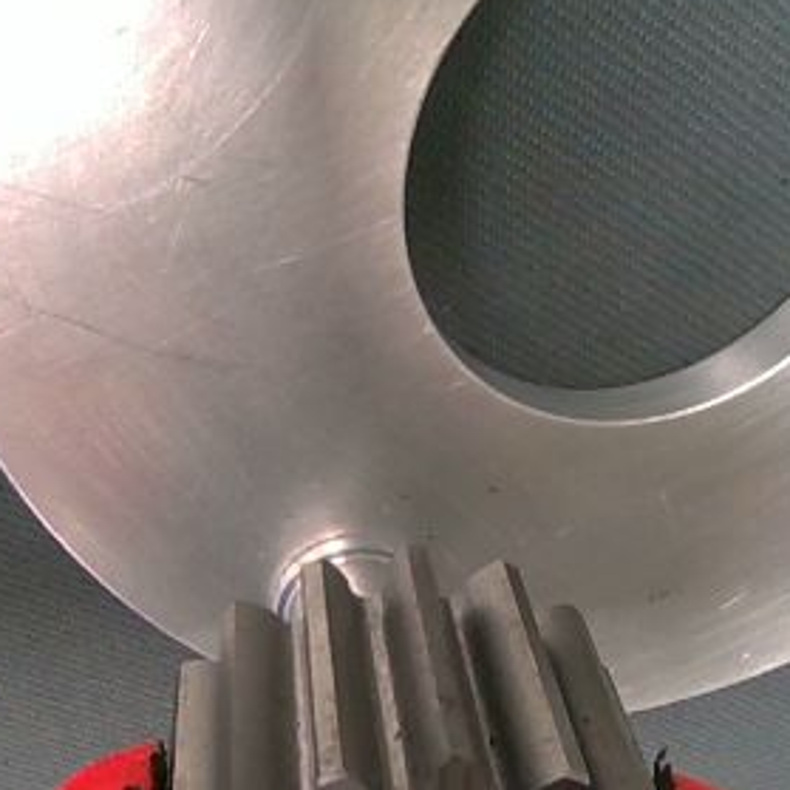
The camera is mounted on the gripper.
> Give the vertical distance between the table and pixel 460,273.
0.0cm
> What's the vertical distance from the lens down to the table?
10.3cm
